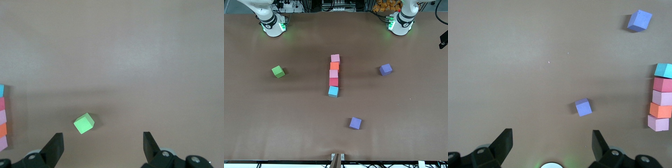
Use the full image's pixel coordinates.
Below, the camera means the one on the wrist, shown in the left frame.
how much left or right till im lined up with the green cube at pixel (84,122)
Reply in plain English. The lateral shift required before the jaws line up with the green cube at pixel (84,122) is 10.7 cm left.
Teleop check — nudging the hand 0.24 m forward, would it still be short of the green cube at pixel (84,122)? yep
